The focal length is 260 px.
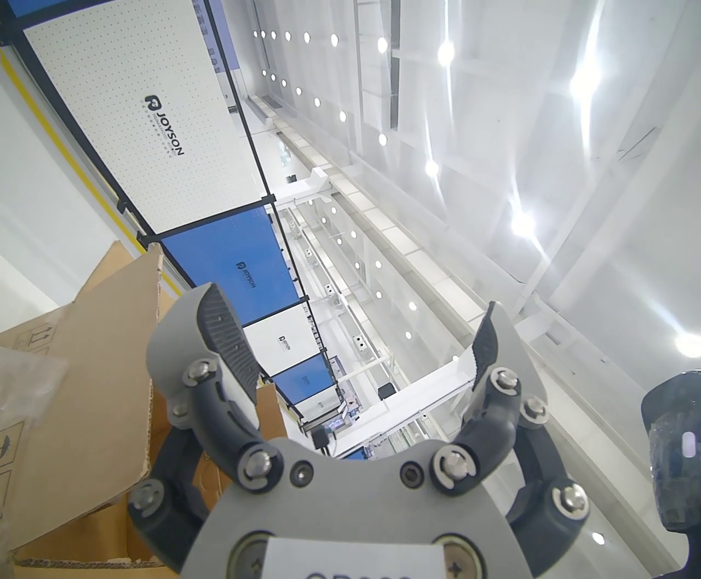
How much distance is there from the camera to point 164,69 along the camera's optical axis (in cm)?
155.5

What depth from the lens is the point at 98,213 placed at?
167.3 cm

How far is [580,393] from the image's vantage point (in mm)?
5703

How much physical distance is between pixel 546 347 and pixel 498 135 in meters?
5.197

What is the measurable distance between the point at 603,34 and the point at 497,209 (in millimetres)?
3631

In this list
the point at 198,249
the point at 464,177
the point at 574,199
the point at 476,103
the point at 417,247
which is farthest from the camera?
the point at 417,247

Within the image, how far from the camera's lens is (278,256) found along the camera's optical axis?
2.906 meters

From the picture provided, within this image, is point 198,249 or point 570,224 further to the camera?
point 570,224

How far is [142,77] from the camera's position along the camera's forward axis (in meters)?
1.530

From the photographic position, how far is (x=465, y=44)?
522.8 cm

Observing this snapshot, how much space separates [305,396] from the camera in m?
5.547

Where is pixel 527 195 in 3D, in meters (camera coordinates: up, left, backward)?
(2.072, -3.713, -5.607)

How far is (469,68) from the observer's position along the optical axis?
5.399 m

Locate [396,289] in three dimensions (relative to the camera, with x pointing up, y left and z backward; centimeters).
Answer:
(1.5, -157.5, -1065.3)

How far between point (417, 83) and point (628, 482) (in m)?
10.500

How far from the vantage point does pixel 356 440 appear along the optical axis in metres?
6.795

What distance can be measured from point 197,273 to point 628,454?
8560 millimetres

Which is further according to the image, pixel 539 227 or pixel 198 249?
pixel 539 227

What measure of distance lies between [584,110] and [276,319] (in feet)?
19.804

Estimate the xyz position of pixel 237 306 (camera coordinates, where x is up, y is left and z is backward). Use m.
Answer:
(-0.201, 1.453, -3.135)

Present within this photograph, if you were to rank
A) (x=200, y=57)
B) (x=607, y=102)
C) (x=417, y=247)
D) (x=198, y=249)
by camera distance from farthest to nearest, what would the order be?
(x=417, y=247) → (x=607, y=102) → (x=198, y=249) → (x=200, y=57)

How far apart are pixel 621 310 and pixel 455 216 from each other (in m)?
4.503

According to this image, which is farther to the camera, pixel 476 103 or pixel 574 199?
pixel 476 103
